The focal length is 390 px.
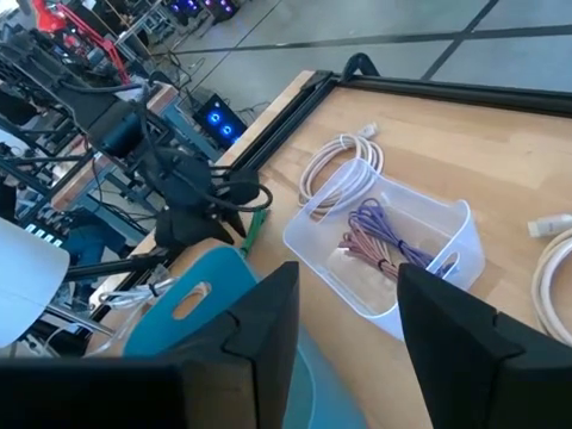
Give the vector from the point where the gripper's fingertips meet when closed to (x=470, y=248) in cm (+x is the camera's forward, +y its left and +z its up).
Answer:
(23.9, -15.3, -1.3)

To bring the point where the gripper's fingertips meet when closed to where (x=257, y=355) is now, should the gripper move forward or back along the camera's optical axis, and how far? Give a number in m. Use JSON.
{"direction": "back", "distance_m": 0.048}

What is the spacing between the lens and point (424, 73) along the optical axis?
6.926ft

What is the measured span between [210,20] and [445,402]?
5985mm

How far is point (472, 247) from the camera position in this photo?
1.141 feet

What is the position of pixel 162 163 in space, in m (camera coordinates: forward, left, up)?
(0.490, 0.151, 0.063)

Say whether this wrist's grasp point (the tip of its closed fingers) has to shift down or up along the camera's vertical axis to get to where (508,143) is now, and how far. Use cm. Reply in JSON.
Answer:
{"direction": "up", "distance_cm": 10.3}

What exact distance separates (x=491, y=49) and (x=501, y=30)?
15.4 cm

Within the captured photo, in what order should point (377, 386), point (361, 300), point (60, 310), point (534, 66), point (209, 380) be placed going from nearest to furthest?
point (209, 380) → point (377, 386) → point (361, 300) → point (60, 310) → point (534, 66)

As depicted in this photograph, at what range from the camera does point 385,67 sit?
8.002ft

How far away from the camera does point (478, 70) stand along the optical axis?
1.839 meters

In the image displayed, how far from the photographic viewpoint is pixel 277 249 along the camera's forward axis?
0.600m

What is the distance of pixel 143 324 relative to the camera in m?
0.472

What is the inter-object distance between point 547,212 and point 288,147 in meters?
0.507

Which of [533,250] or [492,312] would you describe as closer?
[492,312]

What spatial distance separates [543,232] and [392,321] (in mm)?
164

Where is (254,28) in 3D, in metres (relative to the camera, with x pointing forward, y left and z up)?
(5.129, 0.407, 2.466)

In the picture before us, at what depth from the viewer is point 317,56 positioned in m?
3.176

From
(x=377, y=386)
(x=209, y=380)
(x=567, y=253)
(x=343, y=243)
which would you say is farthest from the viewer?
(x=343, y=243)

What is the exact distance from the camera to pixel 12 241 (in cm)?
55.5

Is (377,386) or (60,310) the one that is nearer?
(377,386)

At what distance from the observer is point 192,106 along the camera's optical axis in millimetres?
3028

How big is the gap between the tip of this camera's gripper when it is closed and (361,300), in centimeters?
34.5

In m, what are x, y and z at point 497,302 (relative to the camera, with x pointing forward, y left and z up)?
(0.340, -0.195, -0.081)

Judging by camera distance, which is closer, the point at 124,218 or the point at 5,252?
the point at 5,252

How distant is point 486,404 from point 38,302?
0.629 meters
